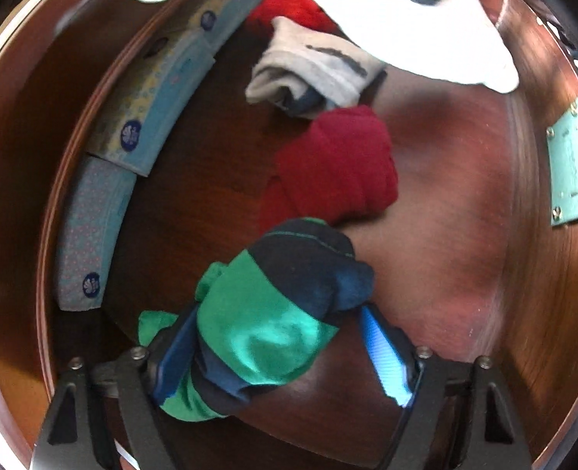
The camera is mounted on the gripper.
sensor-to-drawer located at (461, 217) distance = 12.2cm
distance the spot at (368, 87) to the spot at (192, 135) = 15.5cm
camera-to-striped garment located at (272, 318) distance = 8.0cm
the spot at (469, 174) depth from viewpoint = 12.2cm
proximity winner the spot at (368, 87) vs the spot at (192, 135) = the spot at (368, 87)
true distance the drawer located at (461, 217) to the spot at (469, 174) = 3.2cm
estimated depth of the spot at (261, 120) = 17.1cm
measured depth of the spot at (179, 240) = 17.7cm
